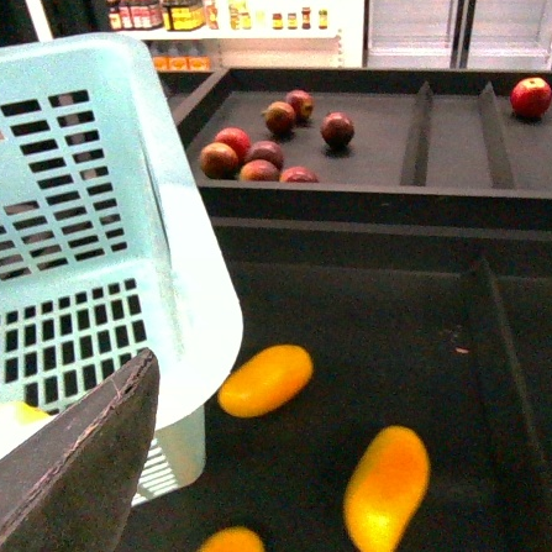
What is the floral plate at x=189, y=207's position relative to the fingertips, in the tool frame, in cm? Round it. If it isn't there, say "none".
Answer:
none
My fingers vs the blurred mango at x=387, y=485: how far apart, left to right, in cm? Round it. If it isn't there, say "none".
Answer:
right by 5 cm
